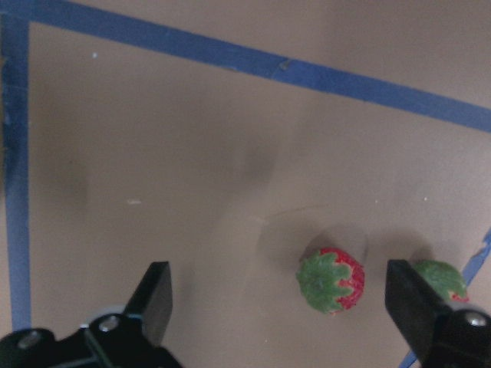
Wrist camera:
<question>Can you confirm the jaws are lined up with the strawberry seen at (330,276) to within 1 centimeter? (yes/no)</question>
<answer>no</answer>
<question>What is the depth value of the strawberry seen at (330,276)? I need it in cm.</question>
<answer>16.4</answer>
